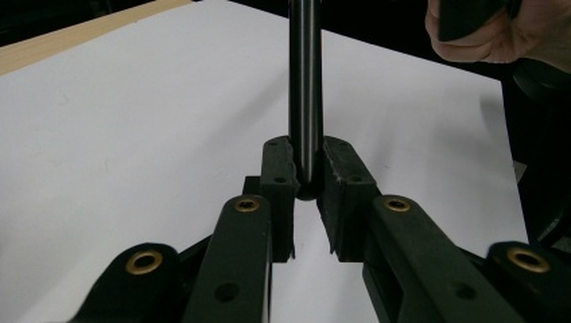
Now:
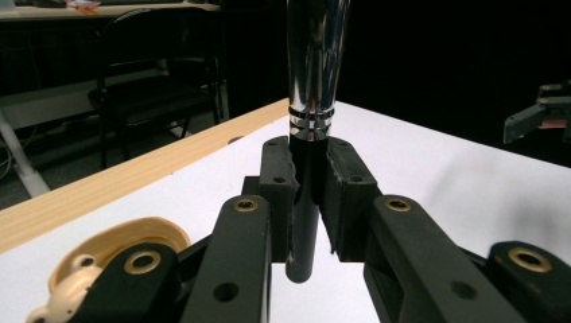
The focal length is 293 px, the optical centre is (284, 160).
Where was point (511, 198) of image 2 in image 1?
[392, 95]
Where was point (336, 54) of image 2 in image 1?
moved
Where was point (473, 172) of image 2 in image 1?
[361, 72]
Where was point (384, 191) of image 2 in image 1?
[264, 95]
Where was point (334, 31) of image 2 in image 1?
moved
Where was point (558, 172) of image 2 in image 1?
[437, 70]
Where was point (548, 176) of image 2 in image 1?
[429, 74]
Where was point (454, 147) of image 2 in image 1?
[347, 48]
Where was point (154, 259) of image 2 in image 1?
on the gripper
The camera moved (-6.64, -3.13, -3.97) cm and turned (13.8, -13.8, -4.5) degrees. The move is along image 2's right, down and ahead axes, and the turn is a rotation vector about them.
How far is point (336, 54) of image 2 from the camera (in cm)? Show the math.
Same point in image 1: it moved, so can't triangulate
Depth ≈ 7.7 cm
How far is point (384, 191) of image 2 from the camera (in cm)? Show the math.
Same point in image 1: (264, 95)
Lens distortion: small
Corrected for the turn = (264, 95) rotated by (-13.8, 13.8, 4.5) degrees = (337, 168)
Parallax in x = 337 - 384 = -47 px
Pixels from centre = 337 - 284 = 53 px
Depth = (focal length · move right - pixels from centre · move ahead) / parallax = (293 · (-6.64) - 53 · (-3.97)) / (-47) = (-1945.52 - (-210.41)) / (-47) = -1735.11 / (-47) = 36.9 cm
